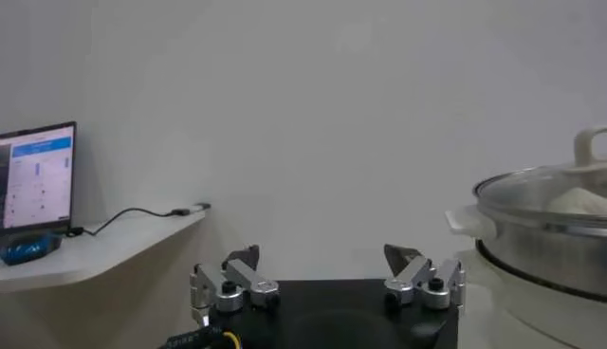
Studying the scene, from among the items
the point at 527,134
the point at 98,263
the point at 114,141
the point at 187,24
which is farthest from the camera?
the point at 114,141

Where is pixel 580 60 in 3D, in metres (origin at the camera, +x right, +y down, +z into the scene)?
(0.506, -0.216, 0.570)

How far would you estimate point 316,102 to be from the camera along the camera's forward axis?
652 mm

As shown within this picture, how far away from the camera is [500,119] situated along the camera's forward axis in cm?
60.2

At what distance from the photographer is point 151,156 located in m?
0.72

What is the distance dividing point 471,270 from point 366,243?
0.976 feet

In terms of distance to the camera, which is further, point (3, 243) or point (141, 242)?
point (3, 243)

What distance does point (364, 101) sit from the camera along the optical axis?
0.64 metres

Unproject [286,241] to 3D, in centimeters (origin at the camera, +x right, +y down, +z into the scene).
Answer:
(-4.4, 14.2, 69.2)

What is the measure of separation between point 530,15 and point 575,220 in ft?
1.64

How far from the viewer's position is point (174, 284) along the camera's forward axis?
29.40 inches

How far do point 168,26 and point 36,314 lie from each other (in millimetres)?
821

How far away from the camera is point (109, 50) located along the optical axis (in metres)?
0.71

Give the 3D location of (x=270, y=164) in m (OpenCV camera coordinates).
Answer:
(-0.078, -0.028, 0.680)

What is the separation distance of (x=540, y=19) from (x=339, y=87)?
38.8 centimetres

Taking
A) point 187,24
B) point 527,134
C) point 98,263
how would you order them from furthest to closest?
1. point 187,24
2. point 527,134
3. point 98,263

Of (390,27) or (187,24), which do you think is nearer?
(390,27)

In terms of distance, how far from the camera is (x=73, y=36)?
719 mm

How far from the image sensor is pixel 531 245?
11.74 inches

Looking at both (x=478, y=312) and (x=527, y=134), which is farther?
(x=527, y=134)

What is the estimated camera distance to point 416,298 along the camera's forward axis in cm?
16.0

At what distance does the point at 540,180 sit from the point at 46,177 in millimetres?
969

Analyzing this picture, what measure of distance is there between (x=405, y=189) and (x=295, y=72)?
333mm
